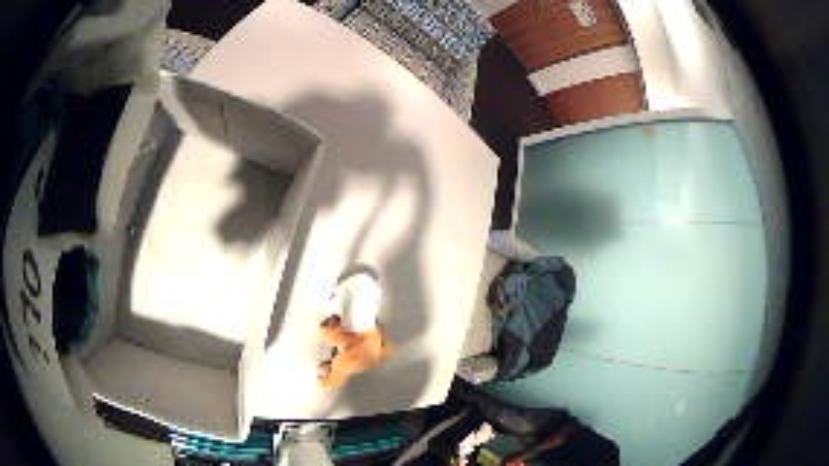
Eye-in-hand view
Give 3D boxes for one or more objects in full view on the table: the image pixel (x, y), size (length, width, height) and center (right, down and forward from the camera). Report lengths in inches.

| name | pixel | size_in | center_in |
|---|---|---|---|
| orange and white plush toy | [356, 342] | [7.9, 3.9, 3.4] | [-3.9, 6.4, 12.9] |

